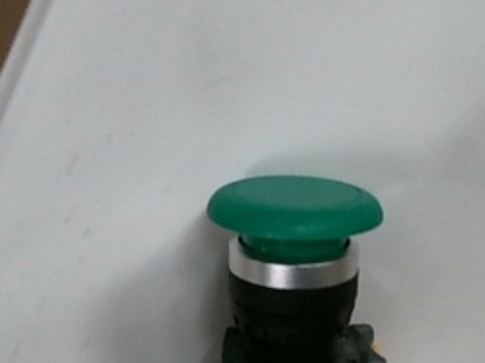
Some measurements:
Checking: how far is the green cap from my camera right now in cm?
about 14.7 centimetres
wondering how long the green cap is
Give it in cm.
about 3.7 centimetres
